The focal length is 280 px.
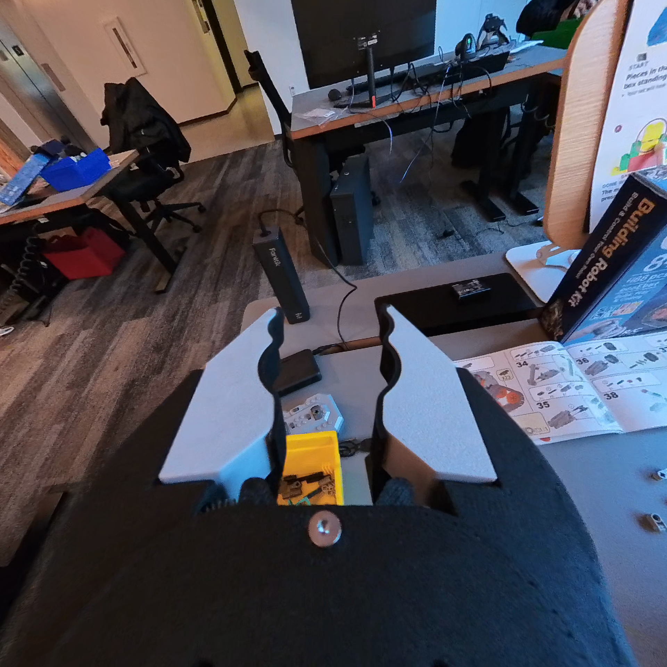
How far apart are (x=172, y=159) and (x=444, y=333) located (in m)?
2.756

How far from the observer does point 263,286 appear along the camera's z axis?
1827 mm

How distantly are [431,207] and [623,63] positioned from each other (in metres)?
1.913

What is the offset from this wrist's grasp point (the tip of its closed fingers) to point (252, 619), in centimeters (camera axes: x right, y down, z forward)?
(-1.1, 5.6, -11.2)

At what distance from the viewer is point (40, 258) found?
7.357 feet

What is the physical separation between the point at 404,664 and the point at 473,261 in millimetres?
615

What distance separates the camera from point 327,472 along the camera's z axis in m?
0.347

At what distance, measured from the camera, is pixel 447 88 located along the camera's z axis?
1.188 meters

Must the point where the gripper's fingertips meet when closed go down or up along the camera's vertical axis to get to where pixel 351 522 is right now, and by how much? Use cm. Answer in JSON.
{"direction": "down", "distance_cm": 4.9}

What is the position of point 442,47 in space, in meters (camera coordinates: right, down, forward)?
(1.277, -3.353, 3.280)

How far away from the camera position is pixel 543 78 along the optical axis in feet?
4.017

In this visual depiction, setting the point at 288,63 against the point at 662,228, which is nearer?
the point at 662,228

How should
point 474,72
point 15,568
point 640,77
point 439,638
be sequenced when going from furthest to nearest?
1. point 474,72
2. point 15,568
3. point 640,77
4. point 439,638

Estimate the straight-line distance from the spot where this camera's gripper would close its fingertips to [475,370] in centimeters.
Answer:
33.3

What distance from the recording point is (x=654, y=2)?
24.5 cm

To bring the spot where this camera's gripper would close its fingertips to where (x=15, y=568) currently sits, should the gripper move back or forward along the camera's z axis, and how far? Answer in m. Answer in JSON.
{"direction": "forward", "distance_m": 0.844}

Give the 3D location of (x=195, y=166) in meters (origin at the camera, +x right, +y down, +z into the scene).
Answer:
(-1.894, -2.300, 3.848)

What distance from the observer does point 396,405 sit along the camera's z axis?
3.11 inches

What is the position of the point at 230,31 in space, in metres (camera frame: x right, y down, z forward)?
(-1.777, -5.229, 4.845)

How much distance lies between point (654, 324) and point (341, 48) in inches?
56.63

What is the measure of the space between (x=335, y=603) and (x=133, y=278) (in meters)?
2.746

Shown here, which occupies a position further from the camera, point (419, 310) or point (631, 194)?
point (419, 310)

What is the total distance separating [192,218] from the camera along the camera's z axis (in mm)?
2730

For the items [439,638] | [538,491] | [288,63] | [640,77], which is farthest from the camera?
[288,63]

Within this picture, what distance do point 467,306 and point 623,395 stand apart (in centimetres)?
22.5

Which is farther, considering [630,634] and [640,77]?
[640,77]

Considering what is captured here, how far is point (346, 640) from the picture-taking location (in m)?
0.039
